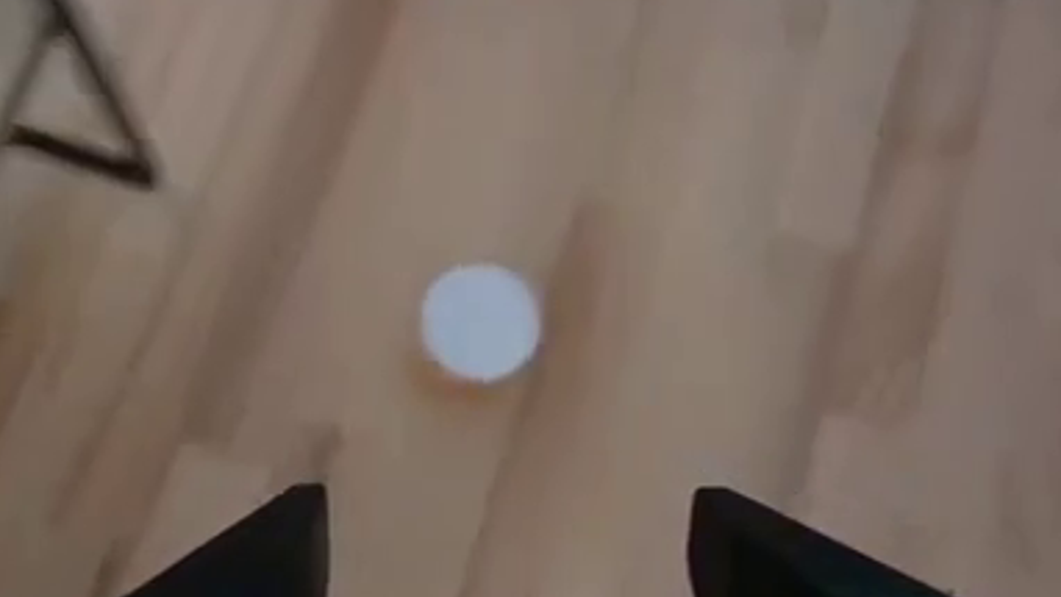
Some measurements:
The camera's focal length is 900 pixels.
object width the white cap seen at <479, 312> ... 44 mm.
